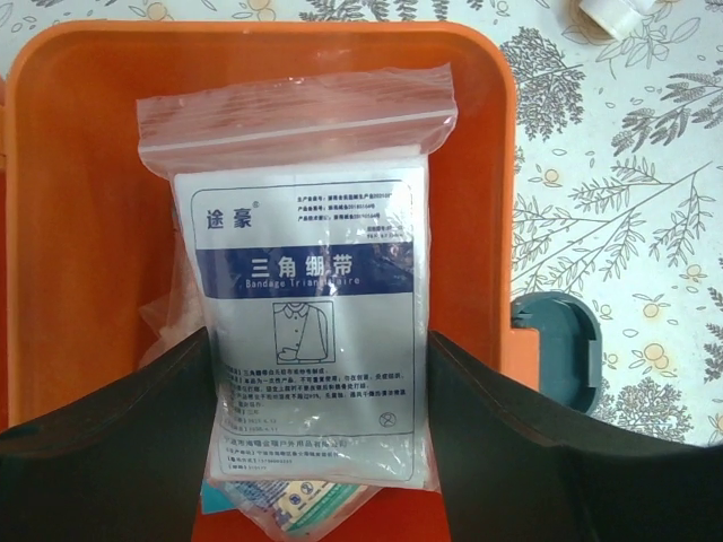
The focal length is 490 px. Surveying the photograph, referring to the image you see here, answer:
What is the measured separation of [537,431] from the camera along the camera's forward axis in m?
0.073

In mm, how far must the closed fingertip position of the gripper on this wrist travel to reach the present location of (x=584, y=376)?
92

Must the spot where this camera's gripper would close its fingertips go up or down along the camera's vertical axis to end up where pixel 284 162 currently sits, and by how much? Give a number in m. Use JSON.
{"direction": "up", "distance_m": 0.048}

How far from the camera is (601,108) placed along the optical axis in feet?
0.938

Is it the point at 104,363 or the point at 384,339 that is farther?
the point at 104,363

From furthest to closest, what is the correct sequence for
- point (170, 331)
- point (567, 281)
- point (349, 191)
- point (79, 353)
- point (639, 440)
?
point (567, 281) > point (170, 331) > point (79, 353) > point (349, 191) > point (639, 440)

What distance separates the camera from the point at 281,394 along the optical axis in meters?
0.128

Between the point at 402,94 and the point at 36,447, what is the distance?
107mm

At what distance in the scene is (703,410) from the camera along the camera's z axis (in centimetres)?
29.2

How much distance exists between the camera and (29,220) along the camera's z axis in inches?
5.63

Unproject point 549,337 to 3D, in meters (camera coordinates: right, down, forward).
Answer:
(0.064, 0.023, 0.169)

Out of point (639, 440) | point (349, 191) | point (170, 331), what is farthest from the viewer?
point (170, 331)

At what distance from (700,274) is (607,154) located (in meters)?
0.089

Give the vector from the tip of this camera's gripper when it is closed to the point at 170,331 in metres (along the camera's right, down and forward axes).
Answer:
(-0.077, 0.008, 0.073)

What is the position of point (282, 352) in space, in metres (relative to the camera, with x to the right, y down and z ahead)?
(-0.021, 0.021, 0.126)

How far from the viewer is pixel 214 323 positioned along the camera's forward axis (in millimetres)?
126

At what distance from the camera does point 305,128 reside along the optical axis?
121 mm

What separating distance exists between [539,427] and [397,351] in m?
0.054

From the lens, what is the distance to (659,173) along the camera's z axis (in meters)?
0.289

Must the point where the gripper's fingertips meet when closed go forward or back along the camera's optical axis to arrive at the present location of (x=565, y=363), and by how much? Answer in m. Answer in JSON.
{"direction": "forward", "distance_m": 0.023}

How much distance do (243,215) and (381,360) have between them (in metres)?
0.051

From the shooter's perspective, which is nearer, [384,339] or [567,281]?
[384,339]

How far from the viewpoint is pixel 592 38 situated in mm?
285

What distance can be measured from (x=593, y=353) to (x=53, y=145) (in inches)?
7.57

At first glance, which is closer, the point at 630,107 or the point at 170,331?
the point at 170,331

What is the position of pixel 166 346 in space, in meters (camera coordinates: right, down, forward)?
(-0.091, 0.035, 0.221)

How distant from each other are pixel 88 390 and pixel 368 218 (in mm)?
132
